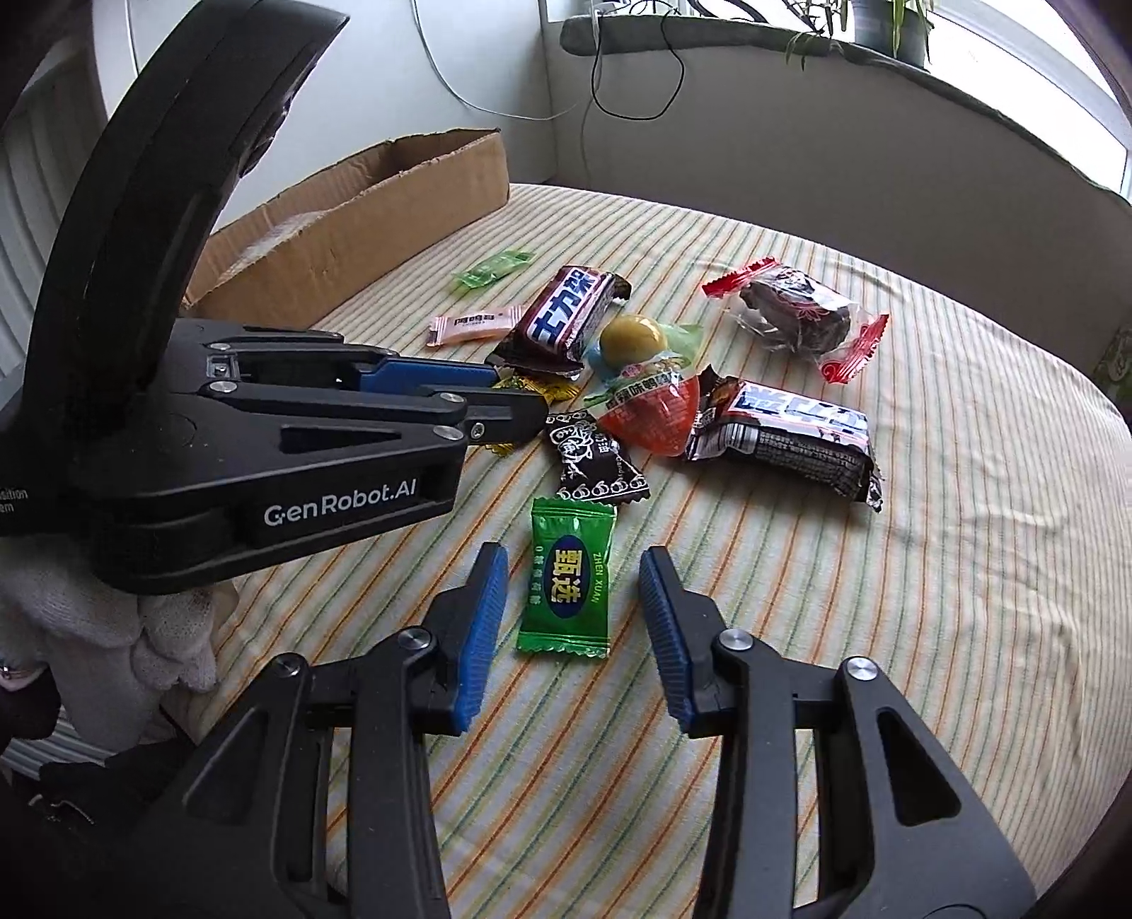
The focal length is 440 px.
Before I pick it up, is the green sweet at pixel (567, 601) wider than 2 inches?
No.
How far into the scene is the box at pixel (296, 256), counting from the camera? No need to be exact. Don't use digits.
Seven inches.
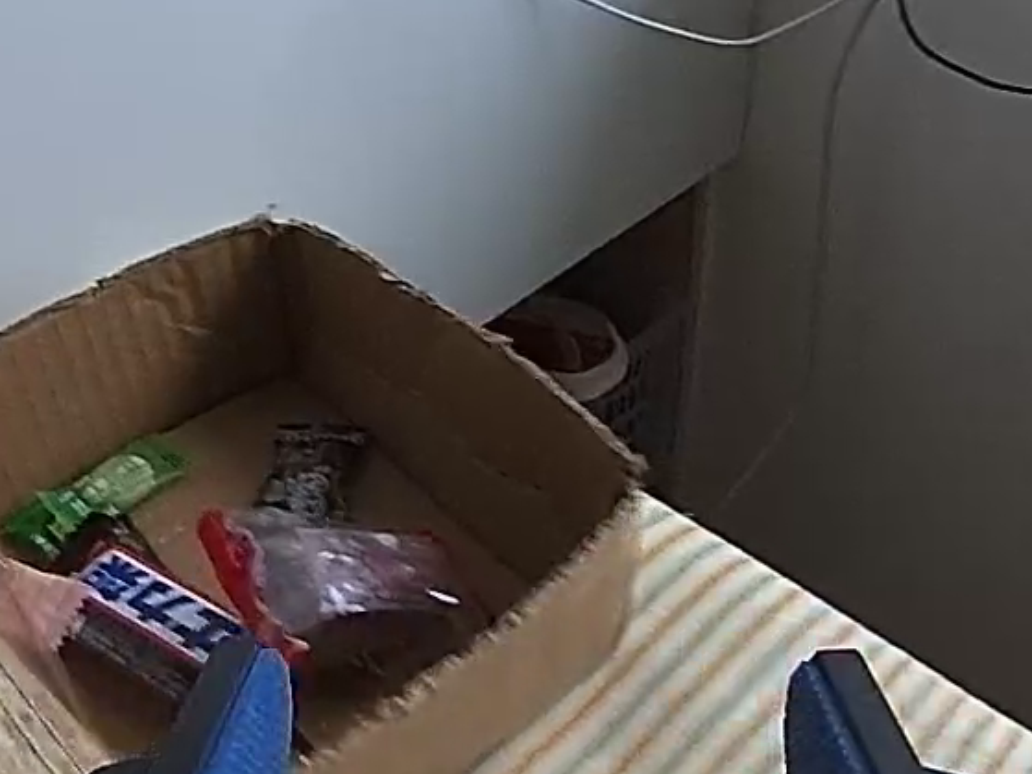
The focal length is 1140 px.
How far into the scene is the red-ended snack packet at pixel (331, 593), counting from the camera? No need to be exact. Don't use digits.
Ten inches.
